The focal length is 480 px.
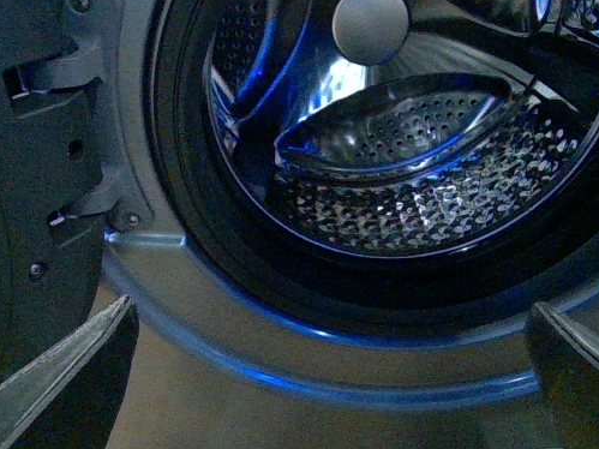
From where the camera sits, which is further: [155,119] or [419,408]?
[419,408]

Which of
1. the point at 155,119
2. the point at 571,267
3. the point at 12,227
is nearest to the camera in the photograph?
the point at 12,227

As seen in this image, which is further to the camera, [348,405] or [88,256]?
[348,405]

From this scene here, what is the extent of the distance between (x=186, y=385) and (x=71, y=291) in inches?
7.04

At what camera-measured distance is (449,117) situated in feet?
2.276

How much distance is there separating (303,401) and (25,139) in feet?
1.055

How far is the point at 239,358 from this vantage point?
0.414m

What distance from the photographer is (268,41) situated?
65.9cm

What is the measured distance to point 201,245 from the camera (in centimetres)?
35.9

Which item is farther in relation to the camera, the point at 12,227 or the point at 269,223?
the point at 269,223

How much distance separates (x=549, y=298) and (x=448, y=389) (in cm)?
11.8

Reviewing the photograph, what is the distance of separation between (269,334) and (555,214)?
0.853 ft

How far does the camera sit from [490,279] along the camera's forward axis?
42.4 centimetres

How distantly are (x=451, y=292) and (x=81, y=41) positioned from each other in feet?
1.139

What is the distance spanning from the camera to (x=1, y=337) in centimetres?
24.8

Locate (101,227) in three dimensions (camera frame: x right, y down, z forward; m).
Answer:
(-0.130, 0.002, 0.310)

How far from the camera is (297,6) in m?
0.663

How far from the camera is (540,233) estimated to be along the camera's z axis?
1.362ft

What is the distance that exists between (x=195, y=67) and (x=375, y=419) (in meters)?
0.346

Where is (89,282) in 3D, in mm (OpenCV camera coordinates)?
(-137, 38, 307)

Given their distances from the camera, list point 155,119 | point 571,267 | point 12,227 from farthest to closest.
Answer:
point 571,267 > point 155,119 > point 12,227

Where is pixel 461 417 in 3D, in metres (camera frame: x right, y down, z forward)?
(0.149, 0.178, 0.443)

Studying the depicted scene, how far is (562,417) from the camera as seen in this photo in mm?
88
